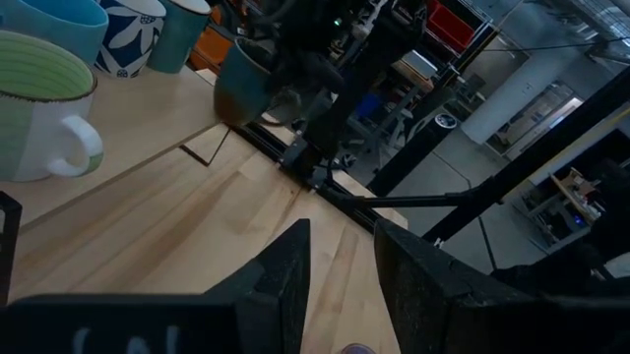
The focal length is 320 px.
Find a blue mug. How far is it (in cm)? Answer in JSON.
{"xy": [136, 16], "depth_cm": 38.9}
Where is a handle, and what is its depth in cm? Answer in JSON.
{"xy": [60, 167], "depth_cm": 27.0}
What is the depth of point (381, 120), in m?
3.052
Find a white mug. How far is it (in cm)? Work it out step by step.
Pixel: (46, 78)
Endpoints: (51, 43), (51, 174)
Apparent size = 174 - 43 = 131 px
Physical size ≈ 11.0 cm
Distance from the camera = focal length · physical size / apparent size = 320 · 11.0 / 131 = 26.9 cm
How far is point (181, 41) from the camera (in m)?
0.498
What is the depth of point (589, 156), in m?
4.900
